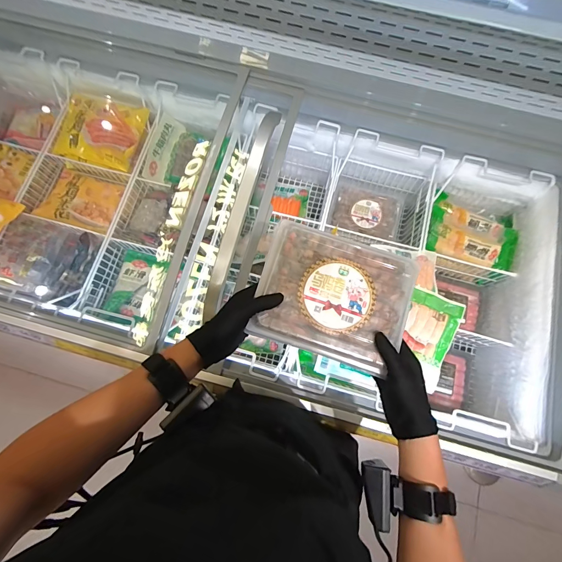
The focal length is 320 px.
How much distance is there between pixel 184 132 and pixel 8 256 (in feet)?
1.915

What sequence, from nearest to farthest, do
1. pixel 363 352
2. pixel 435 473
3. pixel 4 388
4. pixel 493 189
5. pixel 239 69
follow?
pixel 435 473, pixel 363 352, pixel 239 69, pixel 493 189, pixel 4 388

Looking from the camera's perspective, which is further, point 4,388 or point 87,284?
point 4,388

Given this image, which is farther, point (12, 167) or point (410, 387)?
point (12, 167)

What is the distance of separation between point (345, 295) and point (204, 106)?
0.751m

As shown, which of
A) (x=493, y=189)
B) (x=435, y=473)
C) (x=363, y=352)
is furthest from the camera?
(x=493, y=189)

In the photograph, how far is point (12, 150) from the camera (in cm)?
93.9

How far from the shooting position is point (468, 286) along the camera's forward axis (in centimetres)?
98.0

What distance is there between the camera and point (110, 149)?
860 millimetres

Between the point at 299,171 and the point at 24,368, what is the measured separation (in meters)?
1.695

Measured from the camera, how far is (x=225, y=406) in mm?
471

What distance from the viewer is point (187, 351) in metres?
0.419

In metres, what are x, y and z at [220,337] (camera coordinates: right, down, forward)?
(-0.081, 0.076, 0.425)

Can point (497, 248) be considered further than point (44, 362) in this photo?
No

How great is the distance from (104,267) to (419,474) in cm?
88.0

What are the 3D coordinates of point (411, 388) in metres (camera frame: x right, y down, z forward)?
(0.166, 0.136, 0.403)

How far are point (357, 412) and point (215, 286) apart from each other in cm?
38.7

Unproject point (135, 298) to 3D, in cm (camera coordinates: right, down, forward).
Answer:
(-41.4, 5.0, 90.7)

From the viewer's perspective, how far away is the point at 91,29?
819 mm

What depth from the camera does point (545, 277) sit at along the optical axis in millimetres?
774

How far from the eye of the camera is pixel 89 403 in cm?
36.5

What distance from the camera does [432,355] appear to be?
0.774 metres

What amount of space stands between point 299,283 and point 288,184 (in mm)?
720
